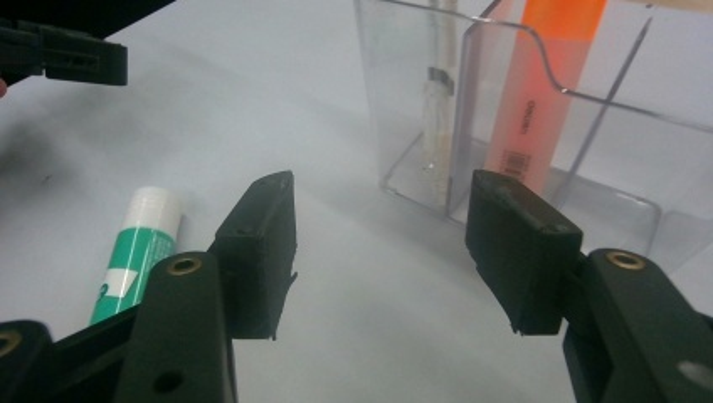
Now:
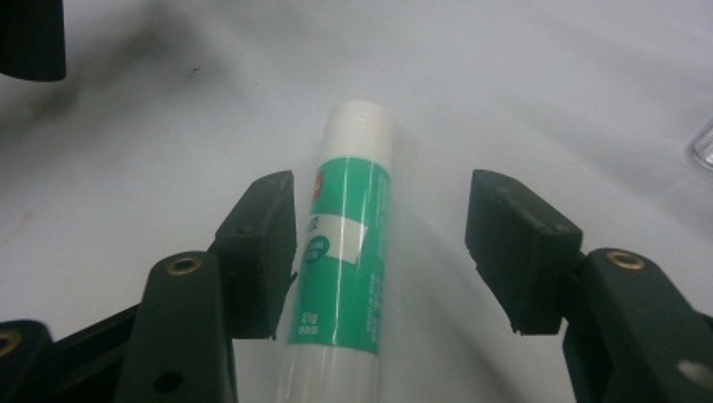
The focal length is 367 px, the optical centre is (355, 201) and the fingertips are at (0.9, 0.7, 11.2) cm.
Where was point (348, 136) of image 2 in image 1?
[140, 213]
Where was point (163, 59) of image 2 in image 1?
[22, 172]
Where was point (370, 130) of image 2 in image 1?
[158, 207]
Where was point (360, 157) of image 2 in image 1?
[146, 226]
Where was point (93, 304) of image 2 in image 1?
out of view
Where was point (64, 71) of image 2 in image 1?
out of view
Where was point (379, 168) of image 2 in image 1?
[161, 233]
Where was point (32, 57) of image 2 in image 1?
out of view
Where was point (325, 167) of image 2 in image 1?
[120, 235]
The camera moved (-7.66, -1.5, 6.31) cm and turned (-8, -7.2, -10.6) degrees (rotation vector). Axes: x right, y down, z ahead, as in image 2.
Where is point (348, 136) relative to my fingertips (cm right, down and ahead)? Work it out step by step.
Match in image 1: (140, 213)
Lens distortion: small
Without the rotation = (140, 213) rotated by (8, 7.2, 10.6) degrees = (202, 129)
Disparity in x = 202 - 348 = -146 px
Pixels from centre = 202 - 355 = -153 px
Depth = (focal length * move right - pixels from centre * move ahead) / disparity = (367 * (-7.66) - (-153) * 6.31) / (-146) = (-2811.22 - (-965.43)) / (-146) = -1845.79 / (-146) = 12.6 cm
Right of the camera = (x - centre x) * depth / focal length = (348 - 355) * 12.6 / 367 = -0.2 cm
Down from the camera = (y - centre y) * depth / focal length = (136 - 201) * 12.6 / 367 = -2.2 cm
Offset = (right, down, depth) - fingertips = (-0.2, -2.2, 12.6) - (0.9, 0.7, 11.2) = (-1.1, -2.9, 1.4) cm
Between the fingers? no
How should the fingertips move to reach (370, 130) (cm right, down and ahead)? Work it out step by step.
Match in image 1: (158, 207)
Lens distortion: small
Without the rotation = (158, 207) rotated by (8, 7.2, 10.6) degrees = (218, 126)
Disparity in x = 218 - 370 = -152 px
Pixels from centre = 218 - 355 = -137 px
Depth = (focal length * move right - pixels from centre * move ahead) / disparity = (367 * (-7.66) - (-137) * 6.31) / (-152) = (-2811.22 - (-864.47)) / (-152) = -1946.75 / (-152) = 12.8 cm
Right of the camera = (x - centre x) * depth / focal length = (370 - 355) * 12.8 / 367 = 0.5 cm
Down from the camera = (y - centre y) * depth / focal length = (130 - 201) * 12.8 / 367 = -2.5 cm
Offset = (right, down, depth) - fingertips = (0.5, -2.5, 12.8) - (0.9, 0.7, 11.2) = (-0.4, -3.2, 1.6) cm
Between the fingers? no
